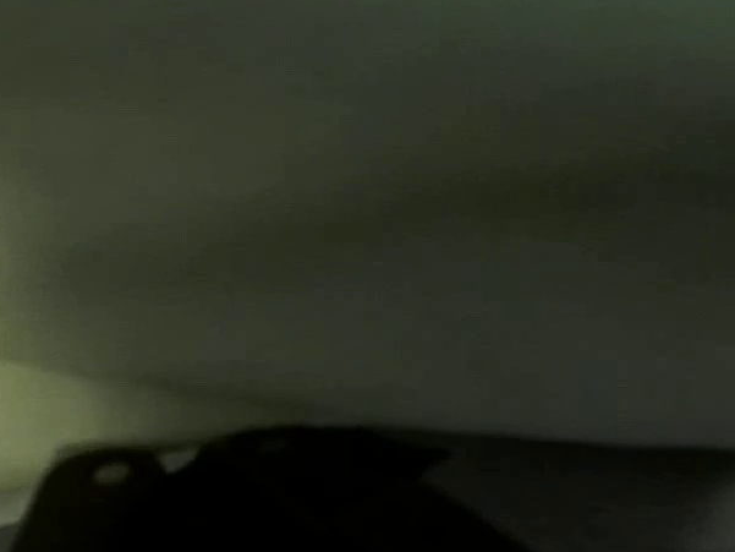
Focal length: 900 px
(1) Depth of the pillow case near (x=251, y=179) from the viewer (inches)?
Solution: 4.0 inches
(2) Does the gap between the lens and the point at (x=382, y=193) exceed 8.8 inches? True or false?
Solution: false
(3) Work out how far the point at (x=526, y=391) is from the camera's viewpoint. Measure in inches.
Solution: 4.4 inches
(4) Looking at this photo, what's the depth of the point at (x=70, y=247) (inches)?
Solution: 4.2 inches
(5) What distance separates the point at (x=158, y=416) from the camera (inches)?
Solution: 4.8 inches
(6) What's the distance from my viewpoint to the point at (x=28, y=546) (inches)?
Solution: 3.8 inches
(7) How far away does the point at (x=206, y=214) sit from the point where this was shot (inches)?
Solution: 4.1 inches
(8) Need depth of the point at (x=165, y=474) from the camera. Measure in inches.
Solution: 4.4 inches
